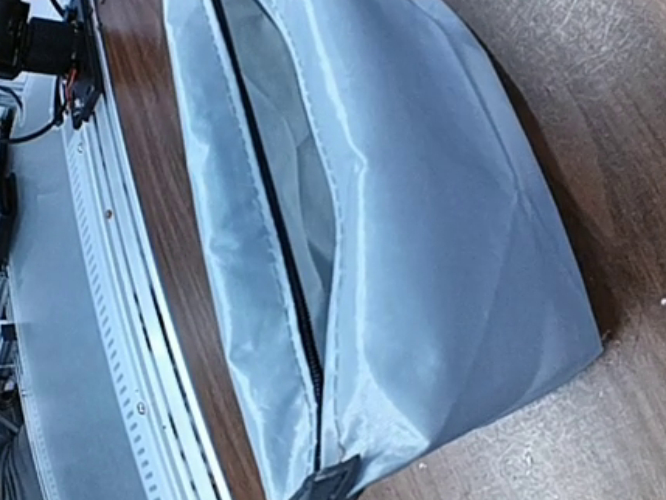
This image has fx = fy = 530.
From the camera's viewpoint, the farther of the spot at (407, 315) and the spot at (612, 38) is the spot at (612, 38).
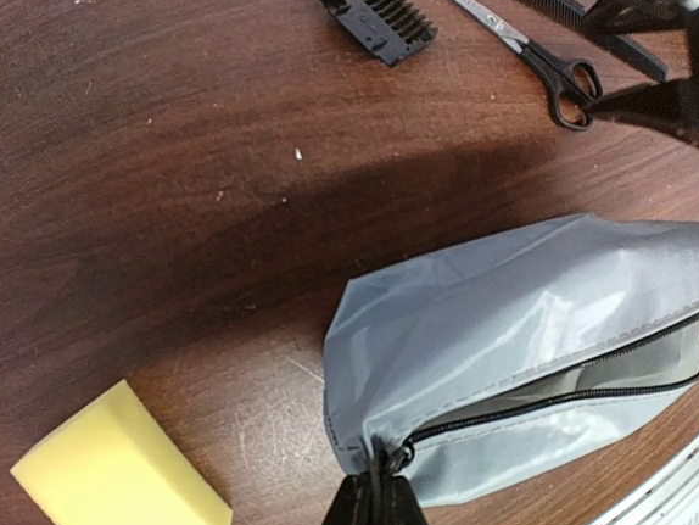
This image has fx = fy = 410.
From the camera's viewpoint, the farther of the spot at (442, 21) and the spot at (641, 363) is the spot at (442, 21).
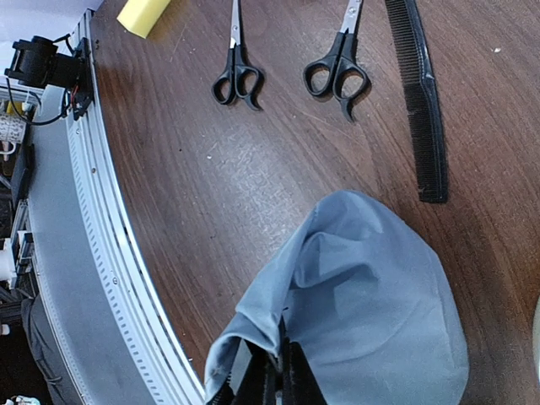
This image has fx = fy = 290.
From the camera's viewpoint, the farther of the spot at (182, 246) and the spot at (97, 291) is the spot at (97, 291).
